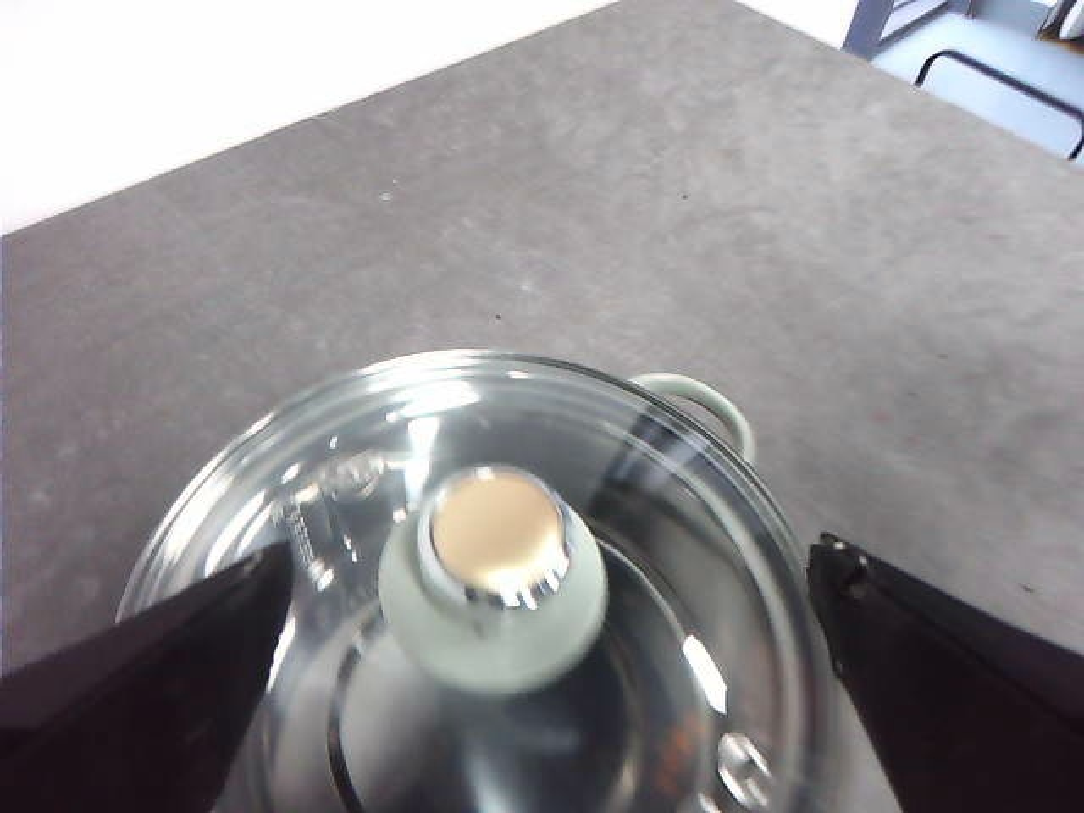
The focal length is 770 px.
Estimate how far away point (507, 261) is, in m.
0.60
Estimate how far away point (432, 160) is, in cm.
67.9
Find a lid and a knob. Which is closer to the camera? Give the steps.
Lid: at (678, 507), depth ≈ 33.6 cm
Knob: at (490, 575), depth ≈ 22.2 cm
Compare the depths: 22.2 < 33.6
Closer: knob
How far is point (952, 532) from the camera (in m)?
0.47
